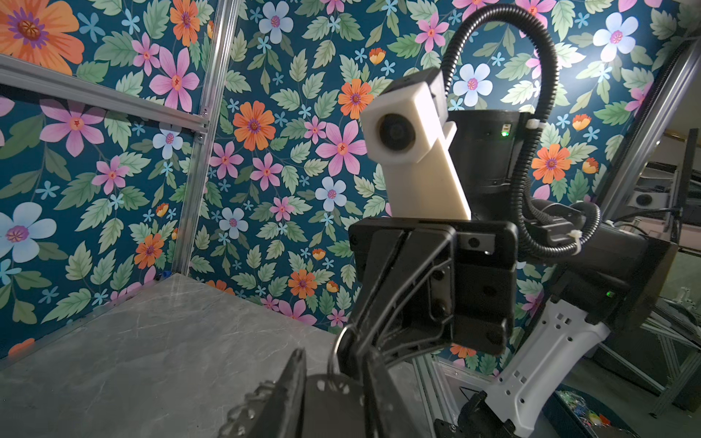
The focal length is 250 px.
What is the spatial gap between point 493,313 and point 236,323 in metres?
0.590

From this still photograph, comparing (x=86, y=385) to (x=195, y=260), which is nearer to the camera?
(x=86, y=385)

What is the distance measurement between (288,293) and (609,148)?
2.942 ft

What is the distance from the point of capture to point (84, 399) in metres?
0.357

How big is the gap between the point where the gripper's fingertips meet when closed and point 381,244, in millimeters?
73

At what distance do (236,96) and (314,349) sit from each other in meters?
0.648

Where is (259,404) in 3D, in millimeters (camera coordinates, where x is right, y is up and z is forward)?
(-27, -61, 87)

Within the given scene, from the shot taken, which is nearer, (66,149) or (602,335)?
(602,335)

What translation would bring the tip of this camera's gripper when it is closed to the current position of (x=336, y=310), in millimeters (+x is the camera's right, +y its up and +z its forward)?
(3, -200, 648)

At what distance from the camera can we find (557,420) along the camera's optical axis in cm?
60.9

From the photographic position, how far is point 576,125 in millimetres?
584

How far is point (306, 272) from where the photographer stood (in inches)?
28.76

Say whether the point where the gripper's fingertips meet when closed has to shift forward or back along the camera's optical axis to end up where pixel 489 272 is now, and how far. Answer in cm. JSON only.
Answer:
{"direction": "forward", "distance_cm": 4.5}

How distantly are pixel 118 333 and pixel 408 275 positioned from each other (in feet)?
1.956

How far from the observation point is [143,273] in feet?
2.049

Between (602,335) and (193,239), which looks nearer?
(602,335)

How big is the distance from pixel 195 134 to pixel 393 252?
69.5 cm

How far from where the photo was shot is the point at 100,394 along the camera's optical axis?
37.0 cm

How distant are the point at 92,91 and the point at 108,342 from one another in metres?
0.403

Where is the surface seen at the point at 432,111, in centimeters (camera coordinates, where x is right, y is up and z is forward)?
(4.9, 5.2, 12.4)

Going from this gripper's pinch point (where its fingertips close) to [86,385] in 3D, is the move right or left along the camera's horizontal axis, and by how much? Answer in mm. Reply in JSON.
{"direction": "left", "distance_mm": 382}

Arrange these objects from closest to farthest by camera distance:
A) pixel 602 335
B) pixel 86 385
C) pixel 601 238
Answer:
pixel 601 238 < pixel 602 335 < pixel 86 385

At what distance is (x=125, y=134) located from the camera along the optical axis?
473 millimetres

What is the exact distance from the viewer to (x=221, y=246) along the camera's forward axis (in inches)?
29.16

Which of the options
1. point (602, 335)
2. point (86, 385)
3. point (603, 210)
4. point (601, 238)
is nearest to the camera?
point (601, 238)

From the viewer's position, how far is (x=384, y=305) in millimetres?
114

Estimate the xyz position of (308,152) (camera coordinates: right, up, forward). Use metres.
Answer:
(-0.076, 0.175, 0.665)
